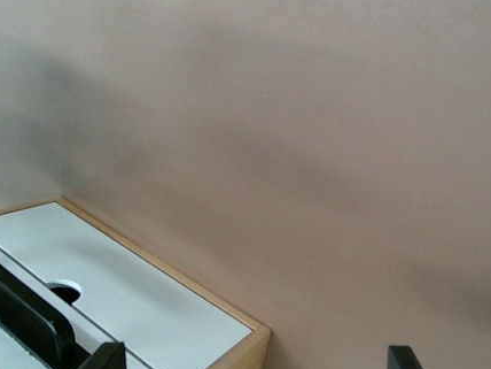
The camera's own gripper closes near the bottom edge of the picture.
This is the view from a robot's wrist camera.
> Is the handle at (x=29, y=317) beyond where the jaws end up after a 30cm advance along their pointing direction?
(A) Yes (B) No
B
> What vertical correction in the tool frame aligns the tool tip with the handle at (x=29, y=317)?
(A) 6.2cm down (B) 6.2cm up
A
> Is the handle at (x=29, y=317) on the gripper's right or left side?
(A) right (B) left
B
